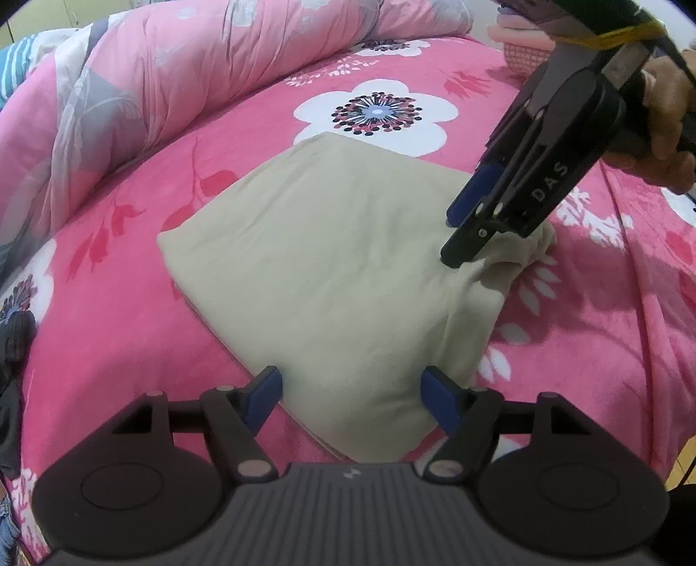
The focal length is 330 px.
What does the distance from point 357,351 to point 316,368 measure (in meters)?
0.024

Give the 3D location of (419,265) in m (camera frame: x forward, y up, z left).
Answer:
(0.203, 0.025, -0.043)

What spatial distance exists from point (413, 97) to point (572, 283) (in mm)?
340

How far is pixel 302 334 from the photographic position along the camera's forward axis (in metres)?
0.188

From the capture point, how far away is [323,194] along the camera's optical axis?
25.0 centimetres

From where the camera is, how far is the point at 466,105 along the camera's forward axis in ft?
1.203

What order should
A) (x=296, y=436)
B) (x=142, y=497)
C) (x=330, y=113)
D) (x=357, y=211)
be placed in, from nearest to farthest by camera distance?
(x=142, y=497), (x=296, y=436), (x=357, y=211), (x=330, y=113)

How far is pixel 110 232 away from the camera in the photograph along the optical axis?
0.306m

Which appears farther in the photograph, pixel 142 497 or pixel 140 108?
pixel 140 108

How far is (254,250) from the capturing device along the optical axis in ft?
0.741

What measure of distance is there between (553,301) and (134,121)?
0.519 metres

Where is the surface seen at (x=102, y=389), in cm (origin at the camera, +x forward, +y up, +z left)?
(20.3, -6.8, 20.3)

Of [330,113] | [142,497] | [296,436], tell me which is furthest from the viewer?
[330,113]

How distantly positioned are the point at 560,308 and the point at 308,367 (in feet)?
0.563

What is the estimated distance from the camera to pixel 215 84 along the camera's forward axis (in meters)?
0.377

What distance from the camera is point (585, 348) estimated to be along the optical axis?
0.176 meters

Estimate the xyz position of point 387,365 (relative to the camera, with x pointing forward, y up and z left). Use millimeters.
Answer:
(170, -32, -19)

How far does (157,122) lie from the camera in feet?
1.154

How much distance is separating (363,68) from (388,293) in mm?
485

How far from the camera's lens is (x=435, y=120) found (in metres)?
0.346

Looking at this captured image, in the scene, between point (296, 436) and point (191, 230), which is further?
point (191, 230)

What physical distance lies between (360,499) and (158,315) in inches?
9.53

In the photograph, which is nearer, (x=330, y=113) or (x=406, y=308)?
(x=406, y=308)
